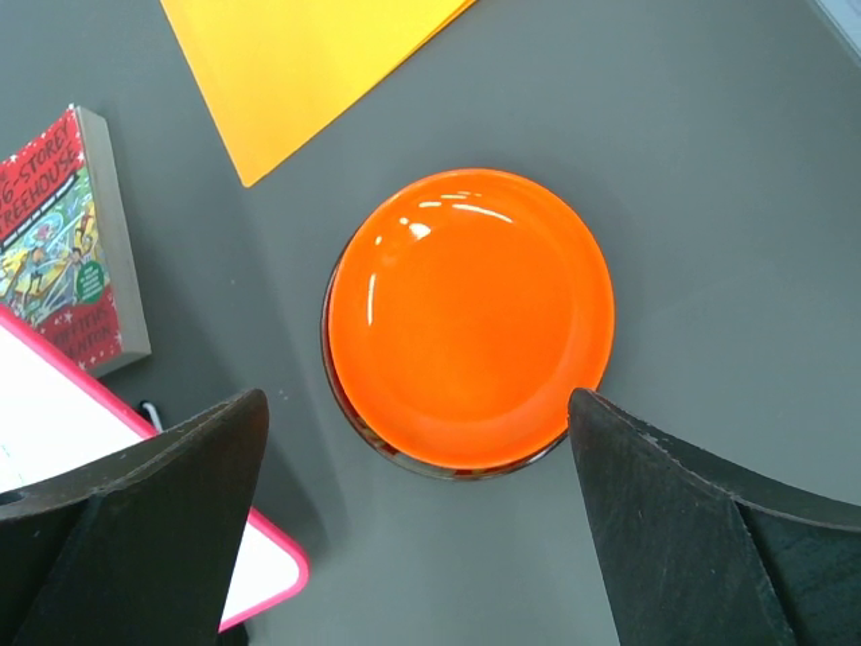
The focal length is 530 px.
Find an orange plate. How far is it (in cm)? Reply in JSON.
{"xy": [471, 306], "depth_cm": 28.0}
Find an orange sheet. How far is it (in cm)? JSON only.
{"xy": [279, 66], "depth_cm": 34.9}
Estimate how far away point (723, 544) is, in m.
0.072
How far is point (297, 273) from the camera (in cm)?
33.4
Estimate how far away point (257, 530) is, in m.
0.263
